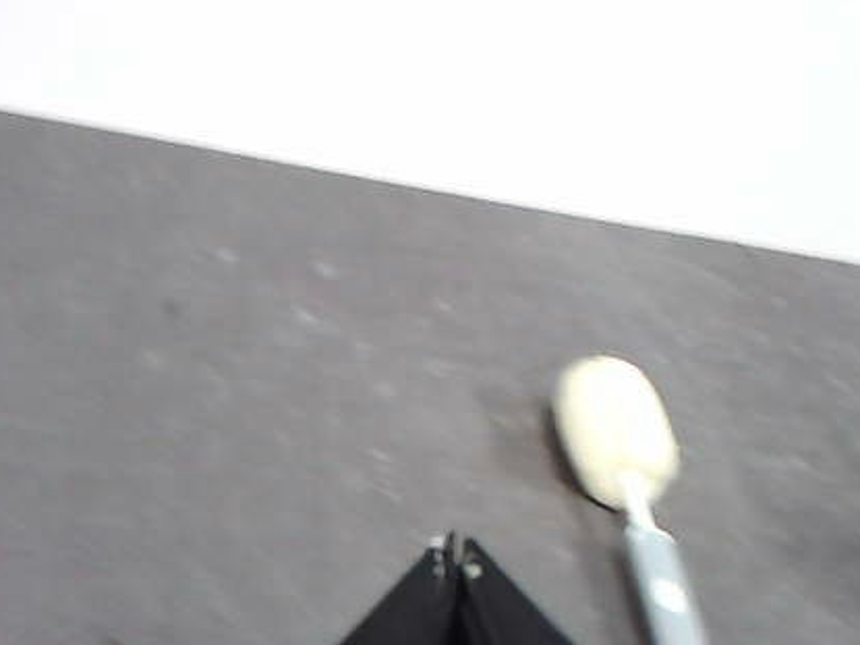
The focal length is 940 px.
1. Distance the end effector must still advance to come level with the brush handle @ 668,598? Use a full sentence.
Counting only the direction the gripper points, the brush handle @ 668,598 is ahead of the jaw tips by 235 mm.
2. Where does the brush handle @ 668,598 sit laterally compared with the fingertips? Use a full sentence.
Lining my fingers up with the brush handle @ 668,598 takes a sideways move of 89 mm to the right.
